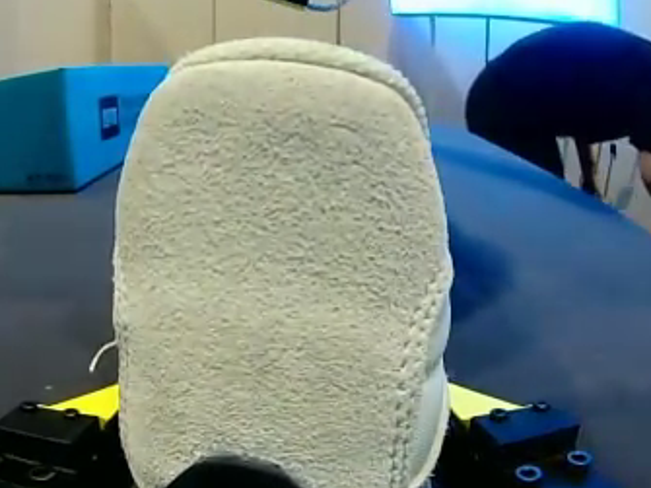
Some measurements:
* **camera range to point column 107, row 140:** 463 millimetres.
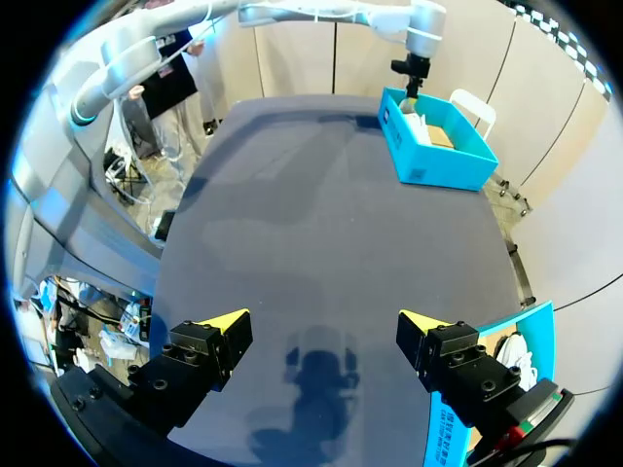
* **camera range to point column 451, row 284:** 398 millimetres.
